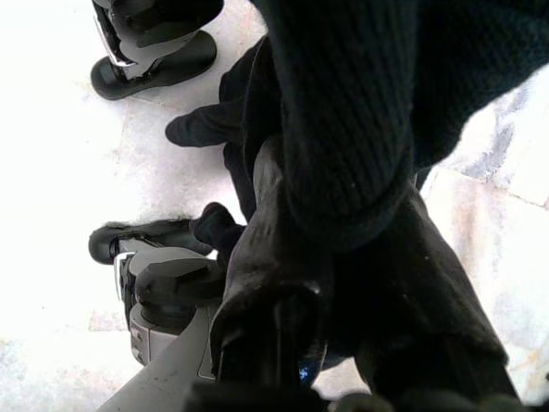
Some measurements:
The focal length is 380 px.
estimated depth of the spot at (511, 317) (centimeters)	91.2
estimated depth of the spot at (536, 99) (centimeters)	82.6
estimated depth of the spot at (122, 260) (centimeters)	46.1
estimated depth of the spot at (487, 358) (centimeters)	7.0
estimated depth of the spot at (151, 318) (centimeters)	28.6
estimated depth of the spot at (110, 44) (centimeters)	34.1
